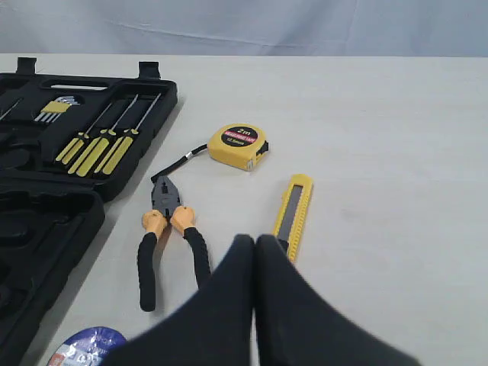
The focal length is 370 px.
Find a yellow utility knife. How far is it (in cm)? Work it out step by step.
Position in the image: (293, 214)
Opposite edges: (278, 212), (306, 220)
Apparent size = √((306 - 278)² + (220 - 212)²) = 29 px
Actual size ≈ 2.5 cm
Depth = focal length · actual size / apparent size = 370 · 2.5 / 29 = 31.9 cm
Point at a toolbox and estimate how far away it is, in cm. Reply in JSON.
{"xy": [45, 191], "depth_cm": 33.6}
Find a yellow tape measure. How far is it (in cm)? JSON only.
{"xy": [237, 146], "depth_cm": 40.3}
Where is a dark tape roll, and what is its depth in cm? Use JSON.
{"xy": [85, 347], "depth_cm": 24.2}
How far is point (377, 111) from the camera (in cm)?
48.9
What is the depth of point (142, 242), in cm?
30.8
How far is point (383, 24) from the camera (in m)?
0.877
